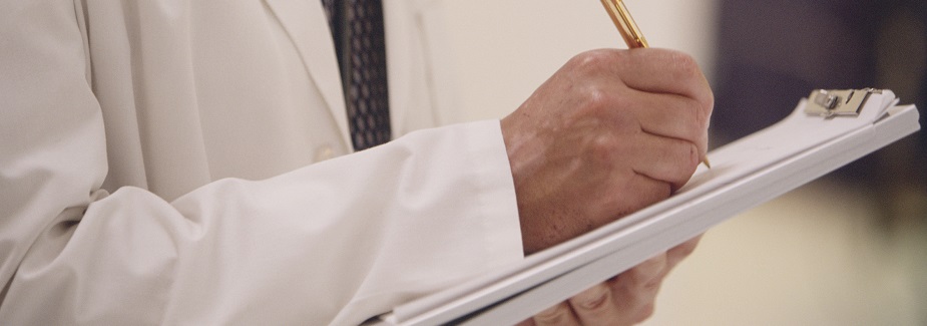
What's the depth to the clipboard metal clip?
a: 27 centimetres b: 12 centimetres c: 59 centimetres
c
